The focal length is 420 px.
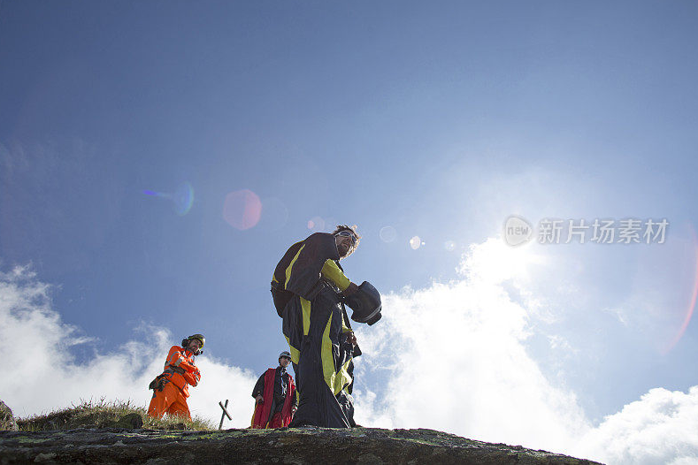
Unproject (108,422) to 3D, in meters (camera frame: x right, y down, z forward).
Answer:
(-2.87, 2.28, 4.98)

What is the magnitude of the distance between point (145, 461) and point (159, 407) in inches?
223

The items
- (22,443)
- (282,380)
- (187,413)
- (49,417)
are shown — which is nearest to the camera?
(22,443)

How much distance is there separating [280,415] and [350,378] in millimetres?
5211

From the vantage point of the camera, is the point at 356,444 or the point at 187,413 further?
the point at 187,413

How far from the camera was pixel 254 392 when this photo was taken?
8.57 meters

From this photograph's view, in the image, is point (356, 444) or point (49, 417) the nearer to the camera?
point (356, 444)

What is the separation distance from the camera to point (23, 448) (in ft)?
5.01

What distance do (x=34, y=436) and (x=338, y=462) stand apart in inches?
50.1

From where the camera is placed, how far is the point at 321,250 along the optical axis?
155 inches

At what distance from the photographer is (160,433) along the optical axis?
1.92 m

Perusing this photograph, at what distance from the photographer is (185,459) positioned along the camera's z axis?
1.65m

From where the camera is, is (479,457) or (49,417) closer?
(479,457)

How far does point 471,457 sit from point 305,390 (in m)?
1.78

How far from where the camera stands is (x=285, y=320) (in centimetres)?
413

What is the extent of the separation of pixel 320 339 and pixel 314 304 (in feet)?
1.24

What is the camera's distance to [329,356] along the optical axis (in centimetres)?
349

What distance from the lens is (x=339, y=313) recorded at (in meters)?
3.92

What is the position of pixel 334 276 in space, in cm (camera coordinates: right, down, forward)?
(-14, 44, 407)

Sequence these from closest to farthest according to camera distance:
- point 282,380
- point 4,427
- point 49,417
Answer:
1. point 4,427
2. point 49,417
3. point 282,380

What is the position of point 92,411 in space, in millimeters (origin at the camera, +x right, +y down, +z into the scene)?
(-3301, 2321, 5366)

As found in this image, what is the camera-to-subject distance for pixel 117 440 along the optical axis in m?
1.71

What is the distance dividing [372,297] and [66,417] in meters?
4.42
